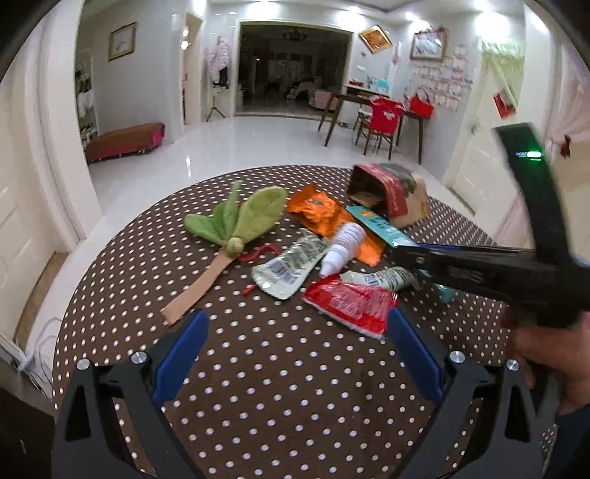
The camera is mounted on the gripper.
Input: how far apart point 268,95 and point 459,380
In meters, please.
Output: 5.56 meters
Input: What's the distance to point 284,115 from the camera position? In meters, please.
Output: 3.86 meters
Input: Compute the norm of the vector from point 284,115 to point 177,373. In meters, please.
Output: 4.57 meters
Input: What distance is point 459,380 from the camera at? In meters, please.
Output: 0.05 meters
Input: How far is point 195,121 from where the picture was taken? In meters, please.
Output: 3.28 meters
